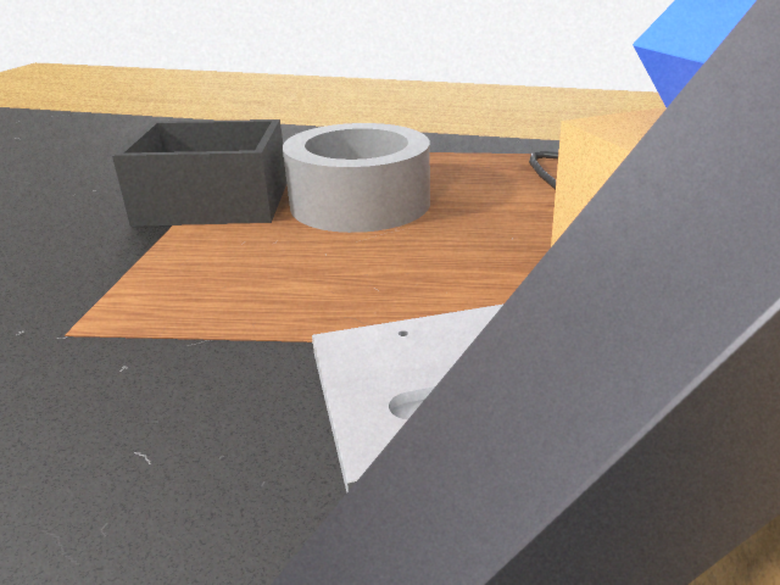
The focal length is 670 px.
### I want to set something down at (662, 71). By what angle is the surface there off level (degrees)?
50

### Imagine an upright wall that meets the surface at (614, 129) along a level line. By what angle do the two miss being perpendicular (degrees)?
0

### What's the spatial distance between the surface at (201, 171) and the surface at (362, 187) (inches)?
4.5

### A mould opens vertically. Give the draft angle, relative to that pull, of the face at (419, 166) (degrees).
0

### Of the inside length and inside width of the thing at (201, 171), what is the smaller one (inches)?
2.9

